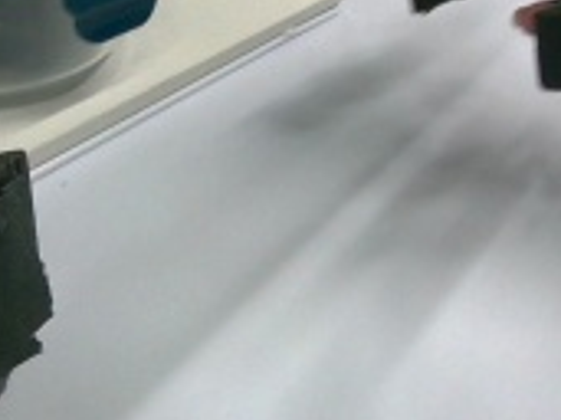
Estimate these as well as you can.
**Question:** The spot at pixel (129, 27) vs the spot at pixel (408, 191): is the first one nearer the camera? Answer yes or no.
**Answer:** Yes

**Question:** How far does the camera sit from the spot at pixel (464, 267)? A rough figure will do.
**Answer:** Approximately 0.28 m

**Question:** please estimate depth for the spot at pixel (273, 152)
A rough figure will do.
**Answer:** Approximately 0.30 m

